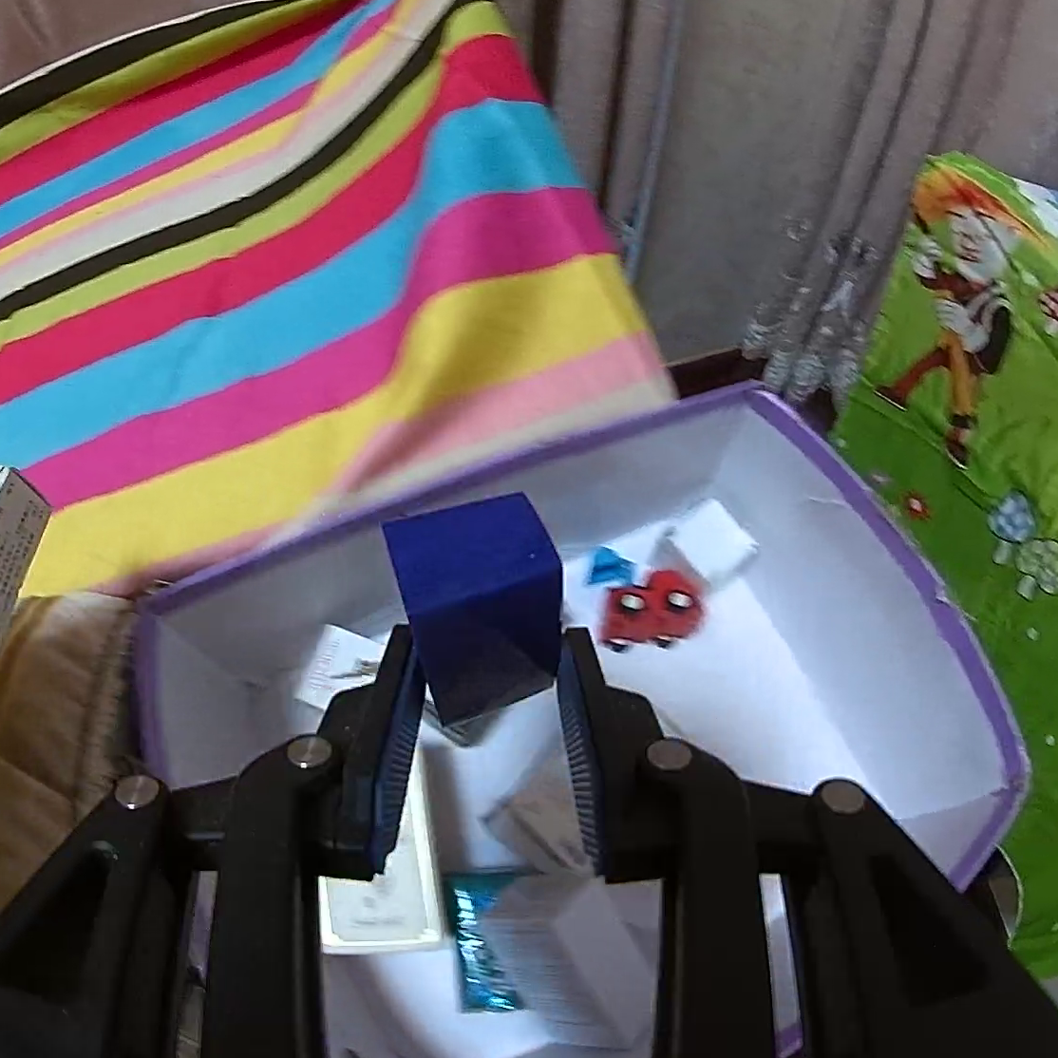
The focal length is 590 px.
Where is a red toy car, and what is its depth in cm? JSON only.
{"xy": [660, 612], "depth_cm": 27.8}
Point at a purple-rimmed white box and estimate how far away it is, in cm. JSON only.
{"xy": [850, 663], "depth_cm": 25.4}
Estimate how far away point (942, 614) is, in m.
0.195
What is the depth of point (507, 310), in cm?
24.0
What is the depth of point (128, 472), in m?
0.230
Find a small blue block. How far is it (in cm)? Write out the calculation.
Location: (475, 569)
Endpoints: (410, 627), (561, 584)
Size in the image = sqrt((561 - 410)**2 + (627 - 584)**2) = 157 px
Physical size ~ 2.6 cm
Distance = focal length * physical size / size in the image = 590 * 2.6 / 157 = 9.8 cm
